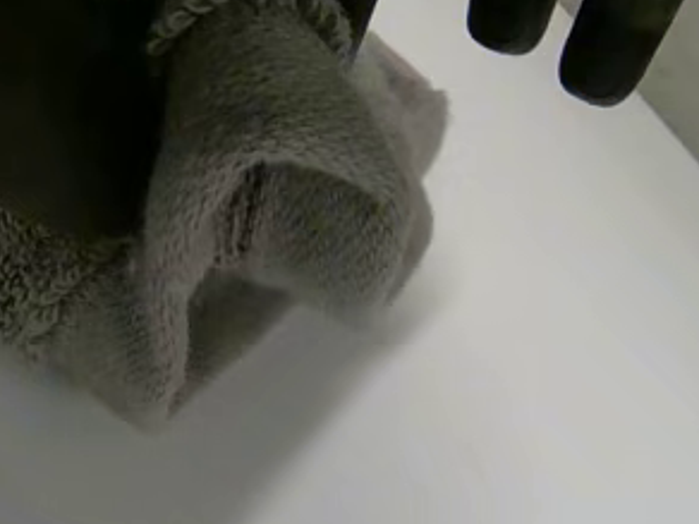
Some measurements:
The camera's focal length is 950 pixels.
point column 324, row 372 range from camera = 29.3 cm
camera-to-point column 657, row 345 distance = 43.4 cm
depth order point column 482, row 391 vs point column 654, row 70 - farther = Point column 654, row 70
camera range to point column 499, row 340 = 36.3 cm
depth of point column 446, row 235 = 38.0 cm
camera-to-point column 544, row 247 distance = 42.2 cm
